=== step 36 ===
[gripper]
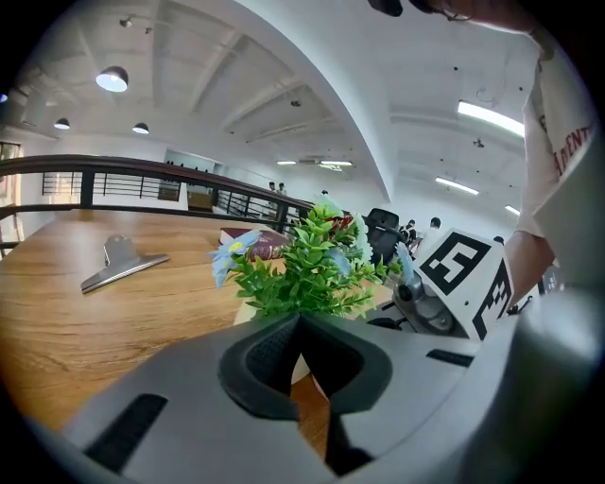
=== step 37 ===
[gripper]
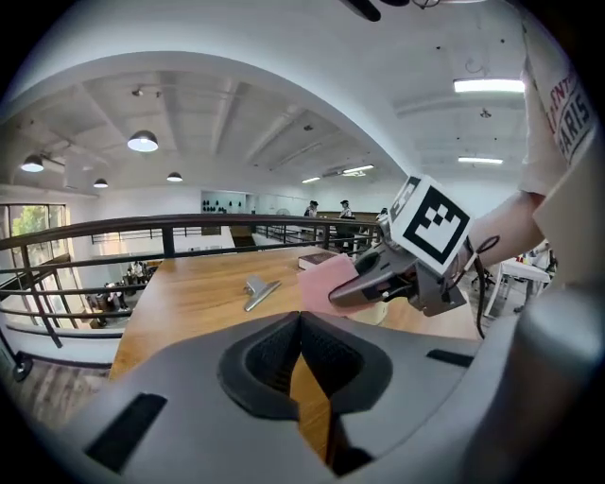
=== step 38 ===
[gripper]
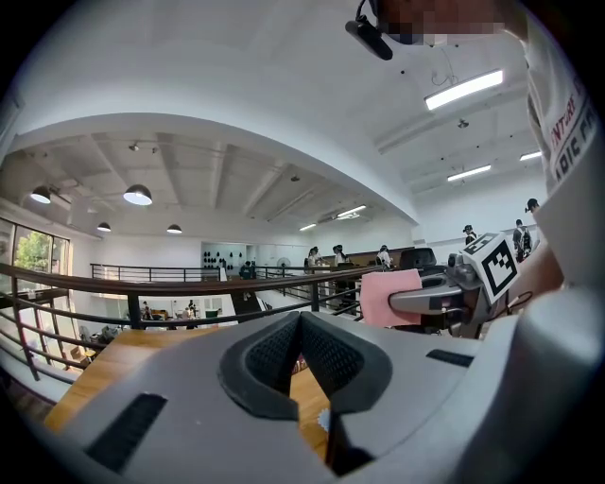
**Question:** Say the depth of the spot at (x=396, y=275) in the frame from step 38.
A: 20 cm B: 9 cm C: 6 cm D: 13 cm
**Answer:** A

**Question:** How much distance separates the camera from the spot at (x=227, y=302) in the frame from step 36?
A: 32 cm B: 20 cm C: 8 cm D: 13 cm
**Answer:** B

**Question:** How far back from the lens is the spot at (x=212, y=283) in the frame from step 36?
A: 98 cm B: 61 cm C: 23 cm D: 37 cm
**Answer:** C

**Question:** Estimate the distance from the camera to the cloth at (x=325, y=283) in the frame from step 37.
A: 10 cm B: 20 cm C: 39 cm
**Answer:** B

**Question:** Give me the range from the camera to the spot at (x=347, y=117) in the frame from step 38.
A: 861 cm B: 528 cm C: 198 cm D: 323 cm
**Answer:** C

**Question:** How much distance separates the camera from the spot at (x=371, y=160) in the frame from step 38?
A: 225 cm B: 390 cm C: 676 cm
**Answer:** A

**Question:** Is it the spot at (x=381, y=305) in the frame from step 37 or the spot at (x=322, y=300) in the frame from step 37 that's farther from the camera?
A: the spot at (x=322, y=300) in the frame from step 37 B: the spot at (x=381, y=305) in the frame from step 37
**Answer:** B

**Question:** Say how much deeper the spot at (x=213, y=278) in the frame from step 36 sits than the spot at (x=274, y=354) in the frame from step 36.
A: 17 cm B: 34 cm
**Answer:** A

